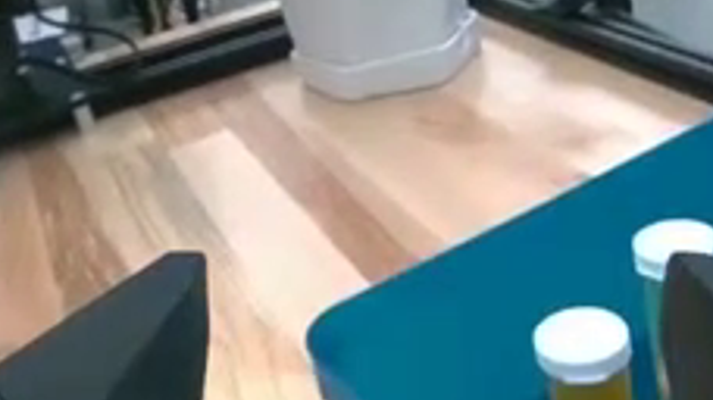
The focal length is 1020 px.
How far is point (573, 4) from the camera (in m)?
0.706
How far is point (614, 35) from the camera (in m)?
0.638
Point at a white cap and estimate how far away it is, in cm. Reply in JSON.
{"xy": [580, 335], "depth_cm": 28.5}
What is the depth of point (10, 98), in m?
0.704
